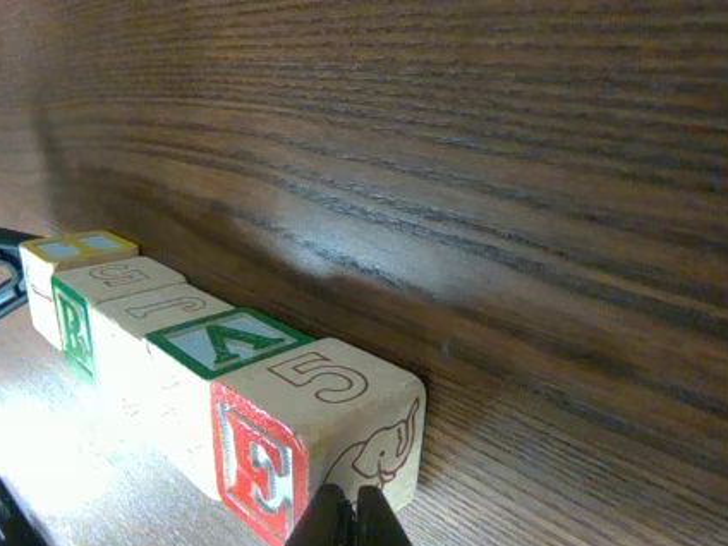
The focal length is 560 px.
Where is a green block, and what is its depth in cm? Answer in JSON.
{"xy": [72, 311], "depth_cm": 15.9}
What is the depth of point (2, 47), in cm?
24.0
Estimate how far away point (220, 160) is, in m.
0.143
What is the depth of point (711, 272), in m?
0.071
